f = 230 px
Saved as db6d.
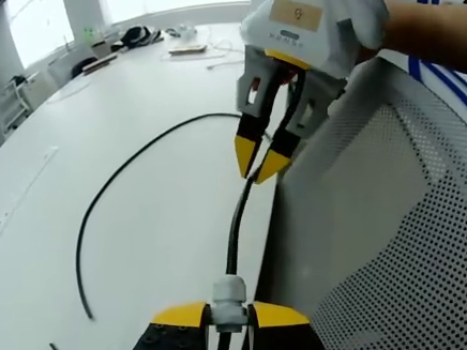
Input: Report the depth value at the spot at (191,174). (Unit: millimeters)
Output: Approx. 372mm
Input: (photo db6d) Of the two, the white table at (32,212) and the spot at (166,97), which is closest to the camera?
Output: The white table at (32,212)
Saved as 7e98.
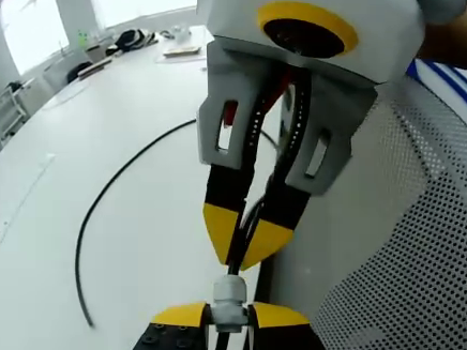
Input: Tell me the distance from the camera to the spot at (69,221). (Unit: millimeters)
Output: Approx. 326mm
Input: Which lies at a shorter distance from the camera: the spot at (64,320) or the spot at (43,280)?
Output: The spot at (64,320)
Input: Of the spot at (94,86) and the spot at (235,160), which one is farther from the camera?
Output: The spot at (94,86)
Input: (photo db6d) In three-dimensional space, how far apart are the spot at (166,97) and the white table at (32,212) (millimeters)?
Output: Approx. 449mm
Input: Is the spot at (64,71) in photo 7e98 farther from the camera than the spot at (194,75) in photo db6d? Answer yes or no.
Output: Yes
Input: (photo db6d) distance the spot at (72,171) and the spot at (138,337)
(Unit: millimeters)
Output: Approx. 383mm
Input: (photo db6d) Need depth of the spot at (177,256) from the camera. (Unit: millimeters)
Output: Approx. 272mm
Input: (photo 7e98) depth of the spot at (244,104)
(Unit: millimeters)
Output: Approx. 107mm
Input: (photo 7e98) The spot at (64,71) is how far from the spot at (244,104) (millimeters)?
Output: Approx. 1671mm
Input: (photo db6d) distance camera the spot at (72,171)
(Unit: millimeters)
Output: Approx. 410mm
